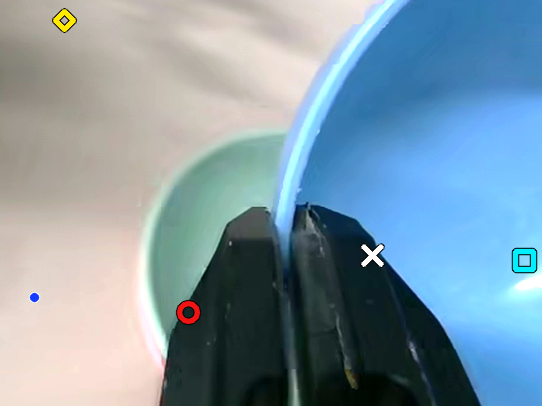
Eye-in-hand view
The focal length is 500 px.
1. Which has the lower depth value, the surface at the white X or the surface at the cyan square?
The surface at the white X.
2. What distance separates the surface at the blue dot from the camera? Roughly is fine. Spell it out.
Twenty-two centimetres.
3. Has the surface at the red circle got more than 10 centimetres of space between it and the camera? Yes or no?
No.
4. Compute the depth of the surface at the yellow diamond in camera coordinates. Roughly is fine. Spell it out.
Thirty-two centimetres.
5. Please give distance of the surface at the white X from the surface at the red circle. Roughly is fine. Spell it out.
Three centimetres.
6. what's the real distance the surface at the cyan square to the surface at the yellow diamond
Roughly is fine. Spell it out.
Thirty centimetres.
